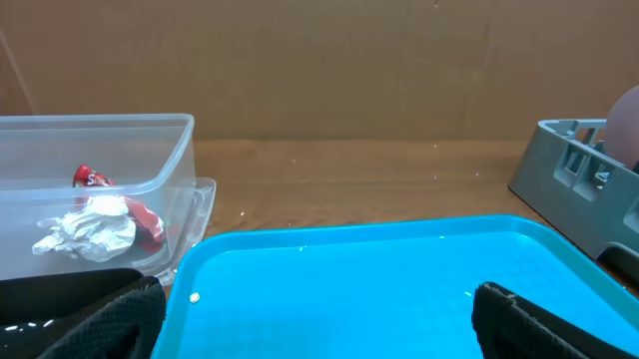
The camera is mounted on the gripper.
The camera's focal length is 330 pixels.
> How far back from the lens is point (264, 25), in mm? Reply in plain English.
From the viewpoint of this photo, point (264, 25) is 517 mm away.
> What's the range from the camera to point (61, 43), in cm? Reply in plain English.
Point (61, 43) sits 50.7 cm from the camera.
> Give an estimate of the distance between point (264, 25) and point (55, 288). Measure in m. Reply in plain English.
distance from point (264, 25) to point (55, 288) is roughly 0.441 m
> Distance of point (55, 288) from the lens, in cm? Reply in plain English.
From the lens, point (55, 288) is about 25.8 cm away.
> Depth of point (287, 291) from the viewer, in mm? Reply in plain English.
The distance between the lens and point (287, 291) is 302 mm.
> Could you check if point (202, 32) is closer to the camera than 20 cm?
No
